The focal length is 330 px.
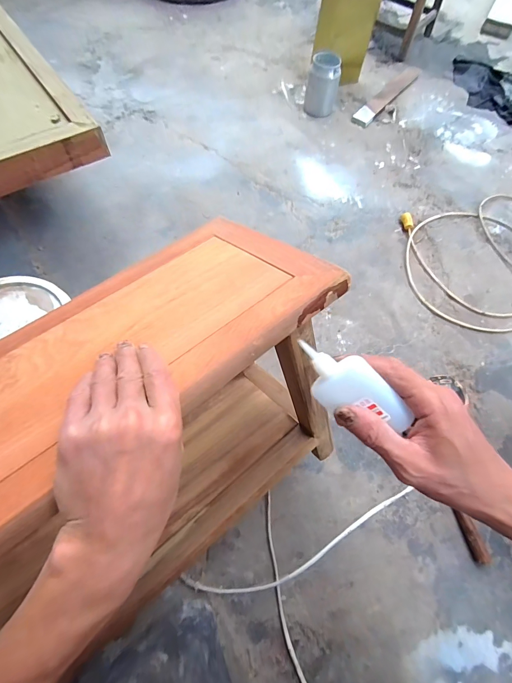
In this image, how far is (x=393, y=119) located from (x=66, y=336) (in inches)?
47.27

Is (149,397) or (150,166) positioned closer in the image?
(149,397)

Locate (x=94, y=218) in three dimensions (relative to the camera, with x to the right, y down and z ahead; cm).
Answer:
(-40.4, -30.7, 83.9)

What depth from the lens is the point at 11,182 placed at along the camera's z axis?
0.586 meters

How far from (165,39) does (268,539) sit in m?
1.581

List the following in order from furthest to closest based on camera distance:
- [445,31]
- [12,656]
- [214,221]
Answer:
[445,31]
[214,221]
[12,656]

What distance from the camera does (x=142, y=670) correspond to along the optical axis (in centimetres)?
20.0

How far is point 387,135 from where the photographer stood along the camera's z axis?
3.399 ft

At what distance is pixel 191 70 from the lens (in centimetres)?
113.2

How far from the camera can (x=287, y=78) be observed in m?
1.132

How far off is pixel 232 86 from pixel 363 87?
44.7cm

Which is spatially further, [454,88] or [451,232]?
[454,88]

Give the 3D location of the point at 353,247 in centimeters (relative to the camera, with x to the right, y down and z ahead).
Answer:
(24.5, -23.7, 84.0)

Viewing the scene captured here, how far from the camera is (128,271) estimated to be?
40.5 cm

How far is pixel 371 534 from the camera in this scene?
0.574 m

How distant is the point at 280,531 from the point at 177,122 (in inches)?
43.13

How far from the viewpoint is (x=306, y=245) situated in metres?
0.835

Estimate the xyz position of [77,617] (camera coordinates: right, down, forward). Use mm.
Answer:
(-109, 167, 203)

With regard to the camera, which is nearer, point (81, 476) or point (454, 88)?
point (81, 476)

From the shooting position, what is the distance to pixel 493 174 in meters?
0.976

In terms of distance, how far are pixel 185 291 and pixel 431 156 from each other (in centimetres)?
103.4

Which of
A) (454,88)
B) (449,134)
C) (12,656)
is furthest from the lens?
(454,88)

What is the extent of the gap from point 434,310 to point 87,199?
90.2cm
